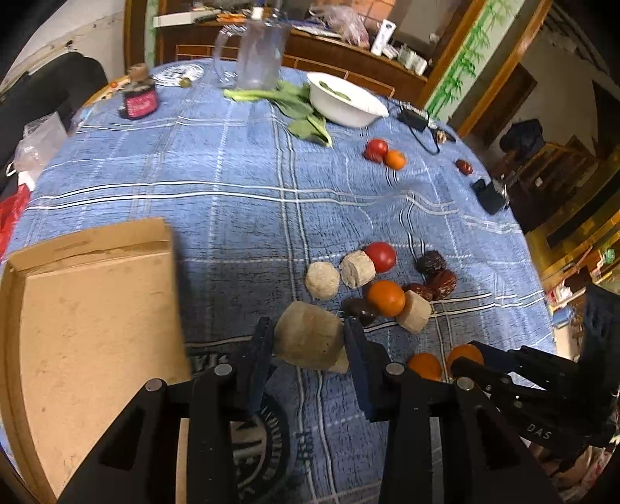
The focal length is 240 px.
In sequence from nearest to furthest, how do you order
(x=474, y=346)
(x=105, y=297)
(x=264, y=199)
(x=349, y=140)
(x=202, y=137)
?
(x=105, y=297) → (x=474, y=346) → (x=264, y=199) → (x=202, y=137) → (x=349, y=140)

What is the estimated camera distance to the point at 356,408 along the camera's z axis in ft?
0.518

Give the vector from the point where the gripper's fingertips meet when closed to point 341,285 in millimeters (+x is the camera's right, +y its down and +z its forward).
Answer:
(30, -13, 80)

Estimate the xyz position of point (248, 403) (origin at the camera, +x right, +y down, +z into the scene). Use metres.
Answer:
(-0.020, 0.047, 0.067)

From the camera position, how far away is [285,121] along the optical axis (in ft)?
1.029

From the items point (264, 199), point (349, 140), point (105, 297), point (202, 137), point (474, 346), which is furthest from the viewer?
point (349, 140)

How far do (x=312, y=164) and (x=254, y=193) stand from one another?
89 millimetres

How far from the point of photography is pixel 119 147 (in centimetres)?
21.1

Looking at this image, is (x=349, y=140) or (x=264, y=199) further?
(x=349, y=140)

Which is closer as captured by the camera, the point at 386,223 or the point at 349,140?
the point at 386,223

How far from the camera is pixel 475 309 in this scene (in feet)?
0.792

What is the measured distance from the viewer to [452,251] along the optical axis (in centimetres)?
27.8

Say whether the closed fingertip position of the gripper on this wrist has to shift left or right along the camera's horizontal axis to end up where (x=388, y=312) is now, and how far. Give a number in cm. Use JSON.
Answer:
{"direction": "right", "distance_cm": 6.6}

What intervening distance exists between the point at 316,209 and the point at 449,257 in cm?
18.3

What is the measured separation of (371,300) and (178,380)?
6.33 inches

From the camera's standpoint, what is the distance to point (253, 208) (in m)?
0.222

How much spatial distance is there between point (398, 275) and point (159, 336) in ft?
0.735

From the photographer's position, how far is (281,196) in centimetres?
23.9

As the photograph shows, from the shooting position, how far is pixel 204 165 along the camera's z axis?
231 millimetres

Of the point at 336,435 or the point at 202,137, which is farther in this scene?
the point at 202,137

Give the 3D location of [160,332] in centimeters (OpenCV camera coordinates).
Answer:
(-10.9, 5.2, 14.4)

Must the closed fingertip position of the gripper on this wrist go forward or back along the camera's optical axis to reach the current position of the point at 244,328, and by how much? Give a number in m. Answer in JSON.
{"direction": "forward", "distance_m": 0.037}

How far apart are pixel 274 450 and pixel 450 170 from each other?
52.7 cm

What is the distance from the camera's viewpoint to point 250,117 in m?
0.299

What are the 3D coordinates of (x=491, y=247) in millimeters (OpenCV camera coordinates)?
(312, -23, 320)

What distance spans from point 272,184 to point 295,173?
0.034 metres

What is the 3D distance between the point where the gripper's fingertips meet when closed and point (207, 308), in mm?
85
